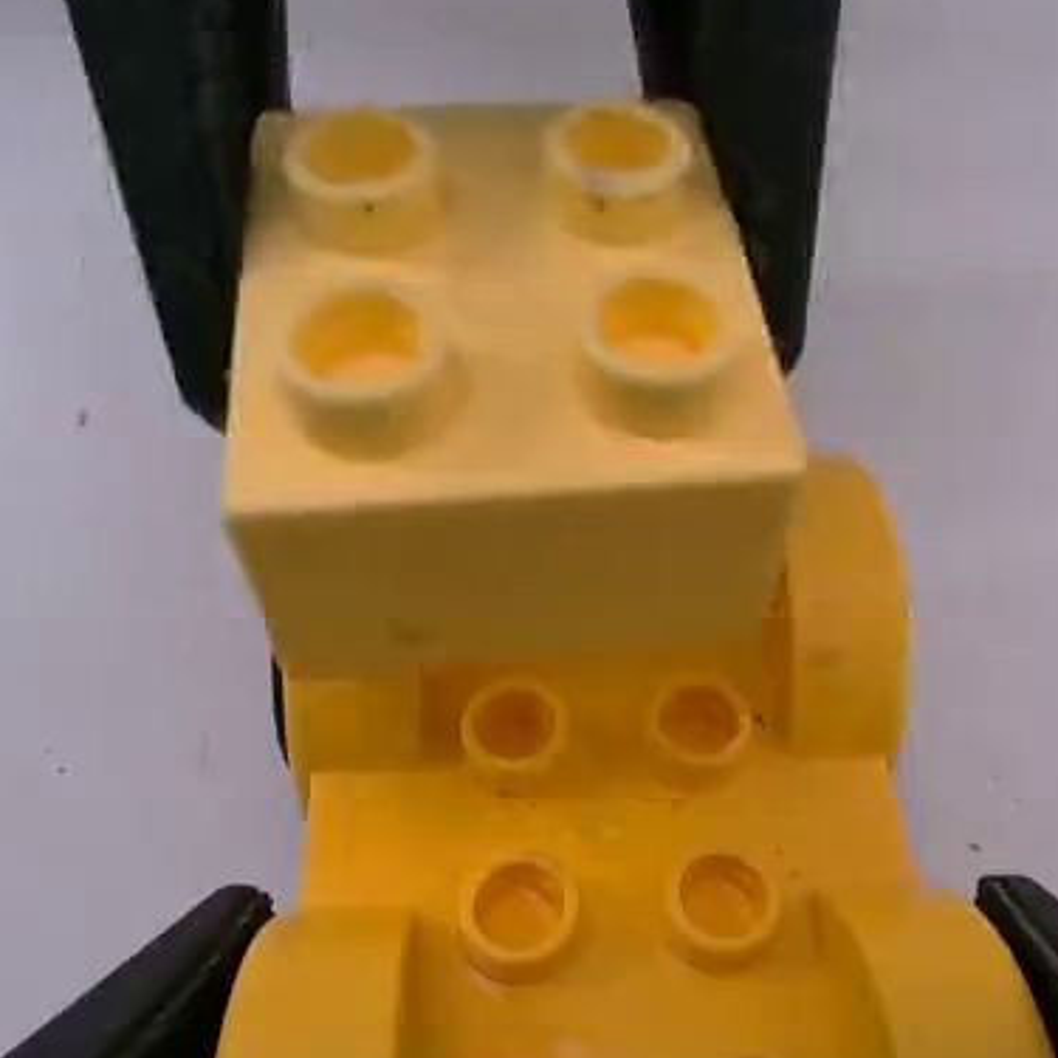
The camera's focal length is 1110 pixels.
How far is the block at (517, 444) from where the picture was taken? Roughly 2.4 in from the viewpoint.
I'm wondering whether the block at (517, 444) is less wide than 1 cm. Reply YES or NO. NO.
